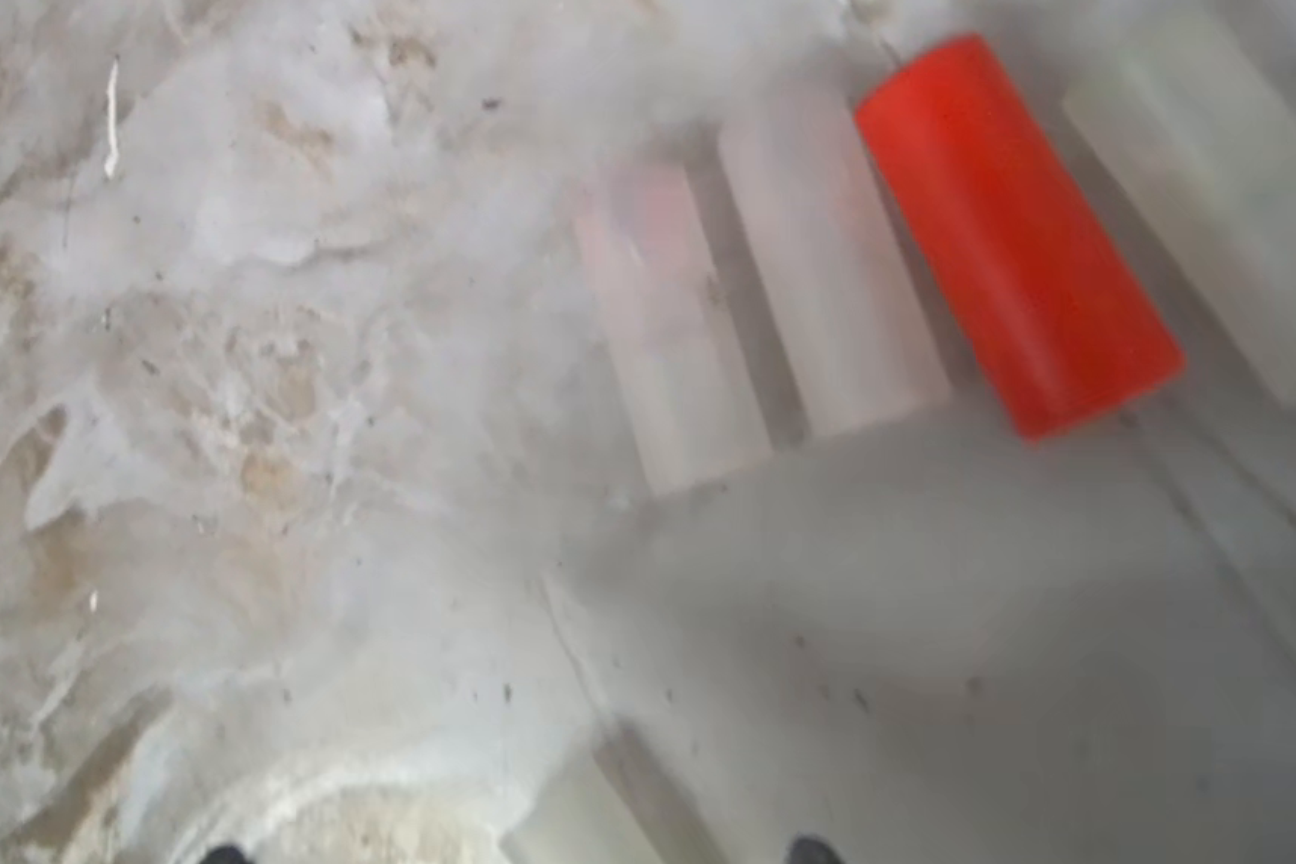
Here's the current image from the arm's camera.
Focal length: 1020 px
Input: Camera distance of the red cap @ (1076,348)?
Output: About 9.8 centimeters.
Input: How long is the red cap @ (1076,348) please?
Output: About 3.8 centimeters.
